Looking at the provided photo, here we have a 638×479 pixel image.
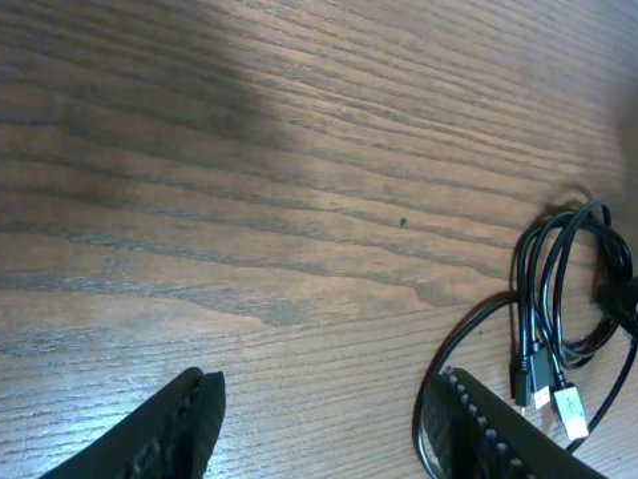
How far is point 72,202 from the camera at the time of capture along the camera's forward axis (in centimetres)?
13.7

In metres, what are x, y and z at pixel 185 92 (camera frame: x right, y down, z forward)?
(-0.047, -0.052, 0.153)

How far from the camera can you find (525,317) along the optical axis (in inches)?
9.58

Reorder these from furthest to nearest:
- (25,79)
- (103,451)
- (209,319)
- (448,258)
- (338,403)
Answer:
(448,258) > (338,403) > (209,319) > (25,79) > (103,451)

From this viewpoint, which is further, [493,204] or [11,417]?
[493,204]

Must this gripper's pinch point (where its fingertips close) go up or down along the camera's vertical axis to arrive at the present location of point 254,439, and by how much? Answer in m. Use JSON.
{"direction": "down", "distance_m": 0.045}

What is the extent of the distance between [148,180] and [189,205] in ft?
0.053

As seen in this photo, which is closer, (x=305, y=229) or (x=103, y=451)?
(x=103, y=451)

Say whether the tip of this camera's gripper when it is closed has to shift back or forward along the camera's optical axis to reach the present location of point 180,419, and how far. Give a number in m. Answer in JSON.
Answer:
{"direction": "back", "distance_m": 0.017}

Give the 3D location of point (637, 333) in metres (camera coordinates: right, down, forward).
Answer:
(0.200, 0.059, 0.265)

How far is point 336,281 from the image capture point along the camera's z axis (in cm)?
18.7

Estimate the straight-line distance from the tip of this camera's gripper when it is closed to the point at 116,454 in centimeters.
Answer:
4.6

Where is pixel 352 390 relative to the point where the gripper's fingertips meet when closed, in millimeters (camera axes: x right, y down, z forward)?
(14, 34, 98)

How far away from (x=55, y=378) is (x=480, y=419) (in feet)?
0.417

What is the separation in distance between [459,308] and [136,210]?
16.4 cm

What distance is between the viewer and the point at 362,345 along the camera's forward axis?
7.67 inches

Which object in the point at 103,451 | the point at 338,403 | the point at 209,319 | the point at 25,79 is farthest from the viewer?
the point at 338,403

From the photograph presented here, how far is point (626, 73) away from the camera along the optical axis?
31.2 centimetres

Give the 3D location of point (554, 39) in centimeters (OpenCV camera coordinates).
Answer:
(14.8, -12.6, 26.6)

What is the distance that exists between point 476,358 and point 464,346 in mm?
13

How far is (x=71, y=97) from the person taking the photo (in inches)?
5.34

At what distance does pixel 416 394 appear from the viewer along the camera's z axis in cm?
21.3

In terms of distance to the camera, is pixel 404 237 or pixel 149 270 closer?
pixel 149 270

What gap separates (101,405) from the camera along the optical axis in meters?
0.142

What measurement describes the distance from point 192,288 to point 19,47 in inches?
3.56

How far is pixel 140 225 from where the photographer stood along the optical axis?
14.7 cm

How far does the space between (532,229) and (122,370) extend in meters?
0.230
